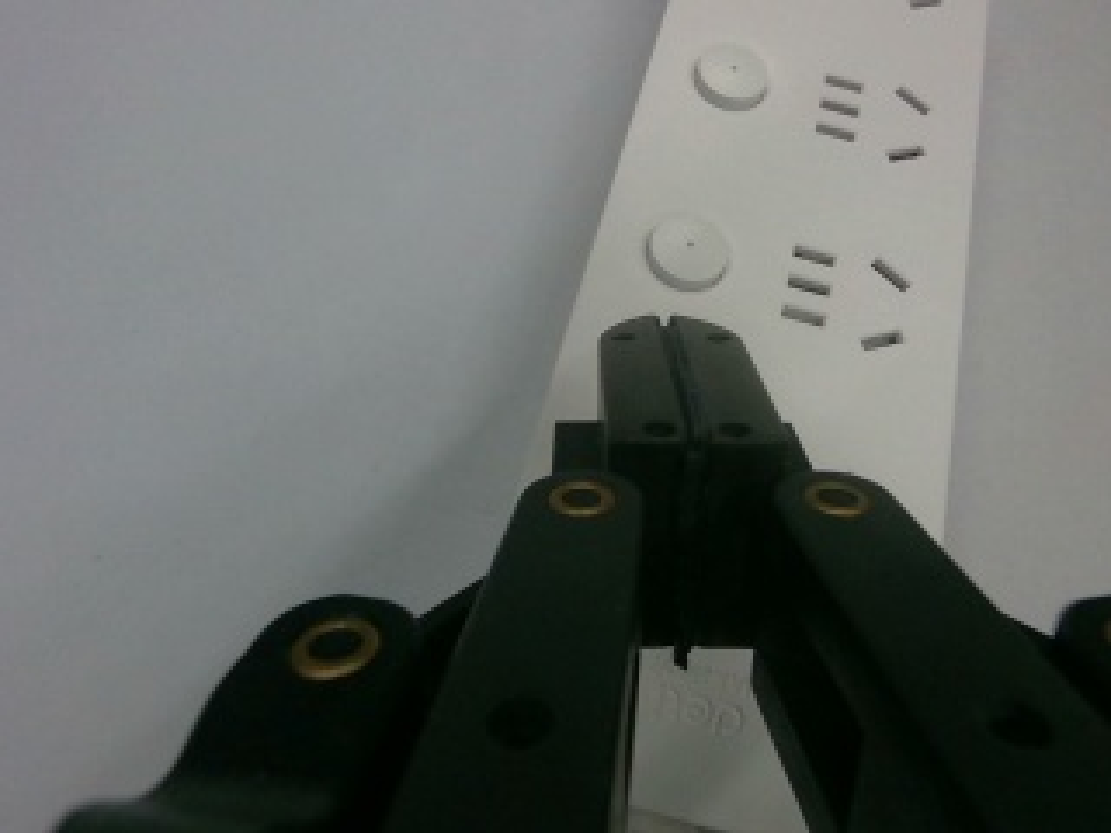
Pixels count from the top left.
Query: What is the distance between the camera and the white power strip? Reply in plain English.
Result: The picture puts the white power strip at a depth of 14.1cm.
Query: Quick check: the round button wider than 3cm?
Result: nope
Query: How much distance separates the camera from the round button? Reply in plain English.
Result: From where the picture was taken, the round button is about 13.8cm away.
